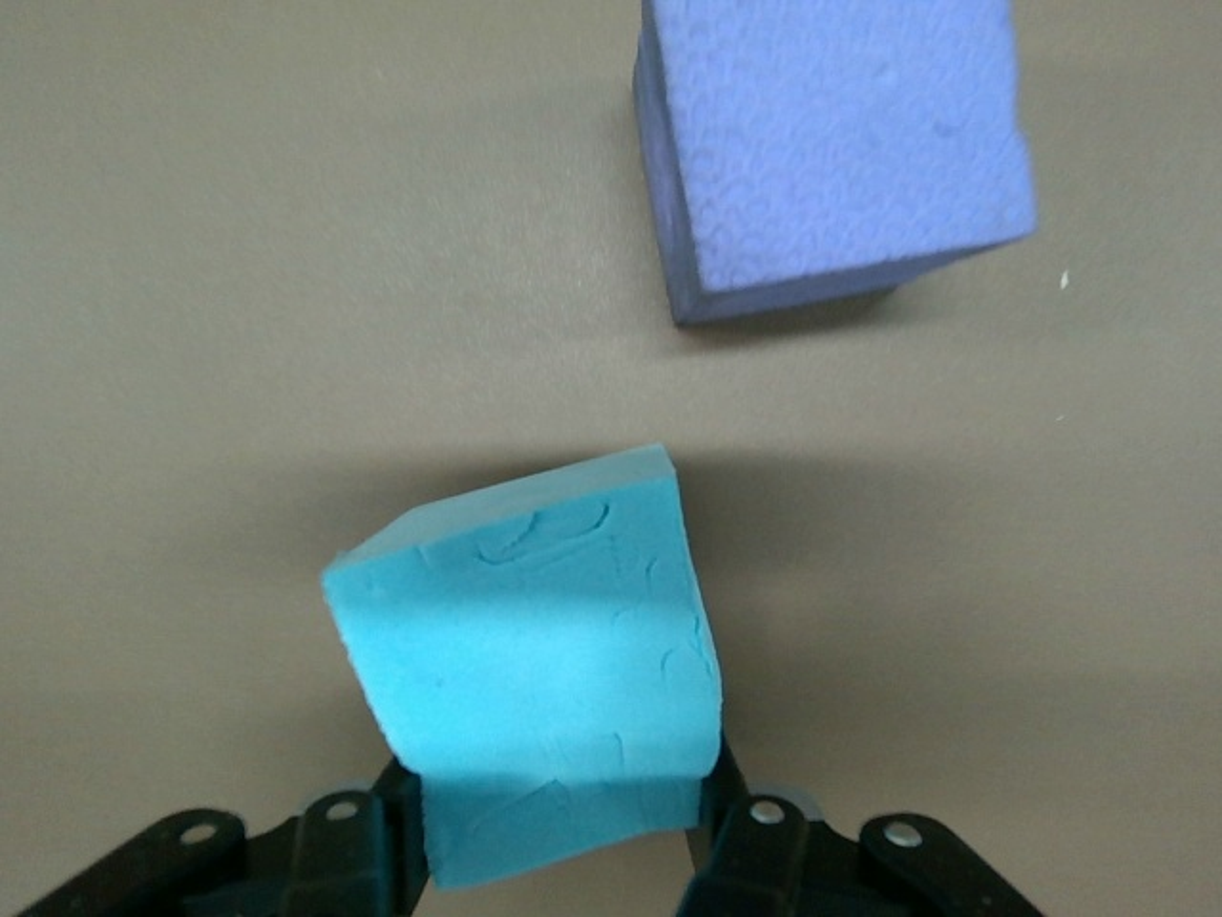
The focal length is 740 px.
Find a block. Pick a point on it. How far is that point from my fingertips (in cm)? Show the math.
Where the fingertips would meet: pixel (570, 746), depth ≈ 16.4 cm
Block: pixel (524, 625), depth ≈ 11.7 cm
Forward = object depth - fingertip depth = 11.7 - 16.4 = -4.7 cm
Right of the fingertips ≈ -0.4 cm
Down from the fingertips ≈ -3.7 cm
Straight-line distance = √(forward² + right² + down²) = √((-4.7)² + (-0.4)² + (-3.7)²) = 6.0 cm
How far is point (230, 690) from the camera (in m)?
0.200
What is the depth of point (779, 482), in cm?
19.4
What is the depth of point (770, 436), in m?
0.193
